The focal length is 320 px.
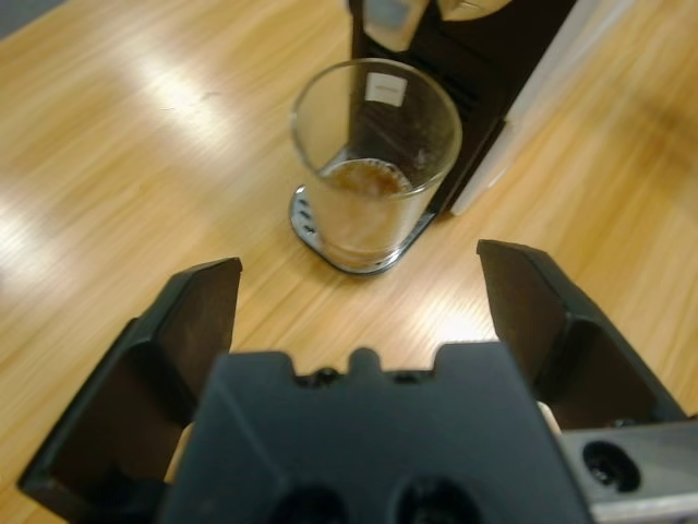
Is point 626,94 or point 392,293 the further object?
point 626,94

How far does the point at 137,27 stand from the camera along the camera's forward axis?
287mm

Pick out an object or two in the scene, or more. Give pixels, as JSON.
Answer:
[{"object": "glass tumbler", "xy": [374, 164]}]

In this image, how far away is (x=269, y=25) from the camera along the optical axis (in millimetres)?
299

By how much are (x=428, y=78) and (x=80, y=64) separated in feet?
1.027

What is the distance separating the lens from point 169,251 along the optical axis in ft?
0.742

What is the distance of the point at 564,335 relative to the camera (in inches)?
3.00

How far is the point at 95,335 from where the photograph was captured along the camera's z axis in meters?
0.205

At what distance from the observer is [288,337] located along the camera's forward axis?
21.4 cm

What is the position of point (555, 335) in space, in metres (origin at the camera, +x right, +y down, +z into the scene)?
(0.048, 0.013, 0.078)

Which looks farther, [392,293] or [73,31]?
[73,31]

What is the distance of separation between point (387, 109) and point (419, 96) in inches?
0.85

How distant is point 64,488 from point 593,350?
0.106 metres

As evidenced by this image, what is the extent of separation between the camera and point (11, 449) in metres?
0.181

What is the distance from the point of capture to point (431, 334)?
0.729 feet

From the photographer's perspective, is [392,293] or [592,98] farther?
[592,98]

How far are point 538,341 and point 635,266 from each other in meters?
0.236

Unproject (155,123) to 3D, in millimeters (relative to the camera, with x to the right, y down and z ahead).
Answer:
(-161, -127, 257)
